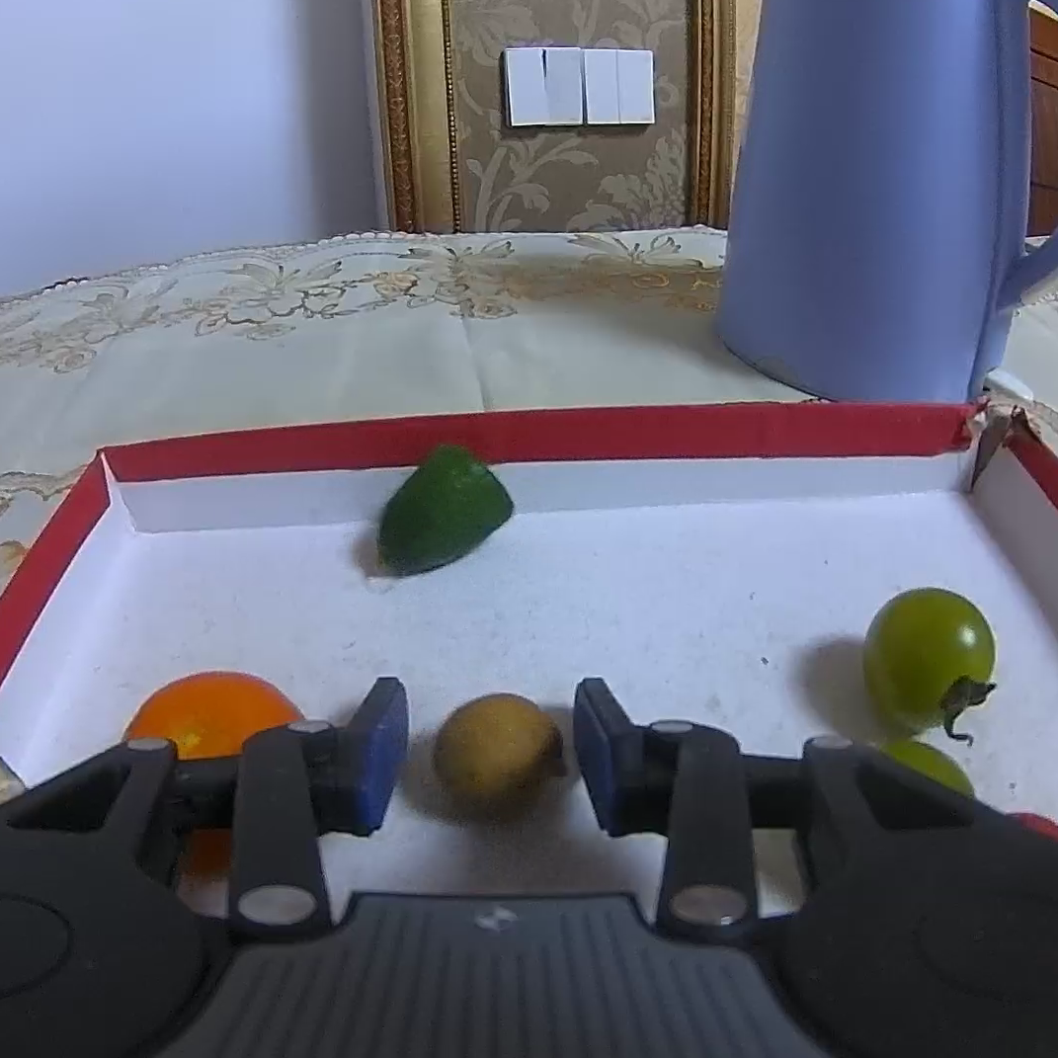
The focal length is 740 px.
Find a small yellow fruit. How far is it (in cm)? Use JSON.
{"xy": [499, 757], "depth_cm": 14.2}
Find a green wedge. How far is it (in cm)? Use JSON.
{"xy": [443, 525], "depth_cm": 20.4}
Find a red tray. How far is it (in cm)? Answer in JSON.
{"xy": [51, 541], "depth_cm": 18.8}
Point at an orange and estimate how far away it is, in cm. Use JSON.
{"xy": [213, 711], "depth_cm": 13.4}
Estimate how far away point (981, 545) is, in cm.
21.0
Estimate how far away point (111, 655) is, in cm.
19.1
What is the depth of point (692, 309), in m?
0.386
